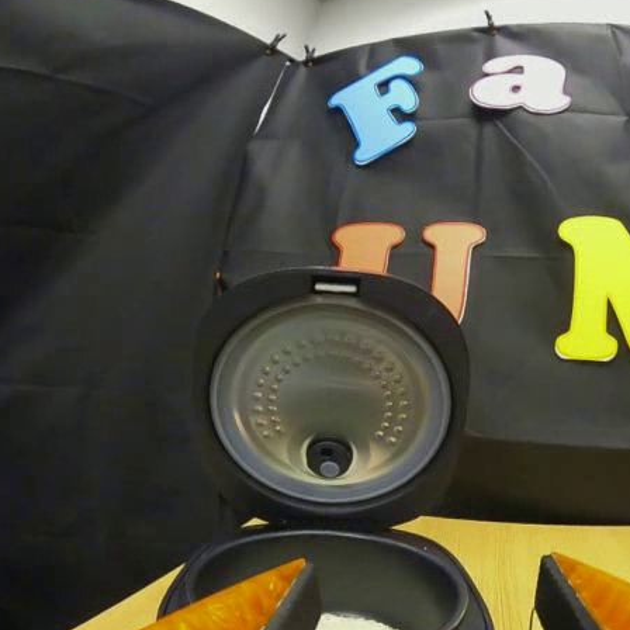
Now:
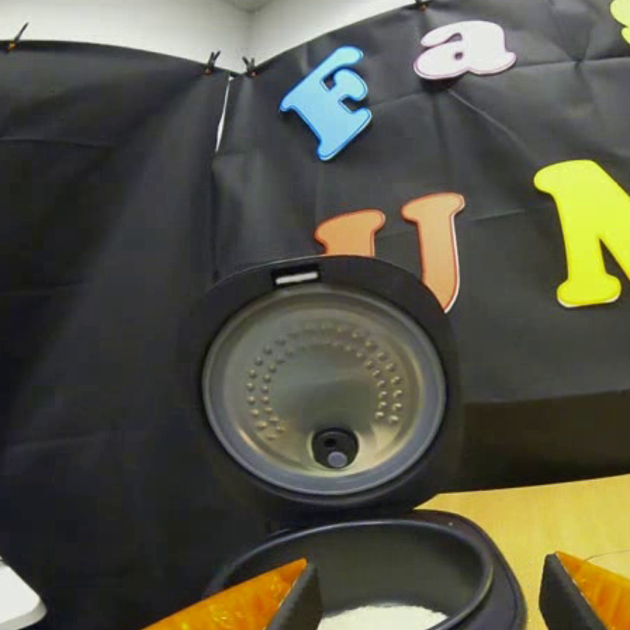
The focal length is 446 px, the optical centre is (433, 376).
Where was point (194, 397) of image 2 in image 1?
[202, 381]
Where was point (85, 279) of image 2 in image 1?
[96, 233]
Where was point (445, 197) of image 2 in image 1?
[468, 227]
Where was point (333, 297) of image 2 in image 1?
[365, 314]
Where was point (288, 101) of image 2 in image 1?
[338, 99]
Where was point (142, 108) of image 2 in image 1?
[196, 76]
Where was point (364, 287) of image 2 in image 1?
[398, 311]
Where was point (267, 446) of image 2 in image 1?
[262, 443]
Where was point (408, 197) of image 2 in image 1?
[432, 219]
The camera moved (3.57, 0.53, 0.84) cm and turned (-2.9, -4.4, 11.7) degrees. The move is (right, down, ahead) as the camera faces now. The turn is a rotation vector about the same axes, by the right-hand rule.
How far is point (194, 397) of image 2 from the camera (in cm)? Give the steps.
In image 1: (202, 381)
Lens distortion: too large to triangulate
Depth by eye ≈ 31.4 cm
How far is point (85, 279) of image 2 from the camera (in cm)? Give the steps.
In image 1: (96, 233)
Lens distortion: too large to triangulate
Depth by eye ≈ 67.7 cm
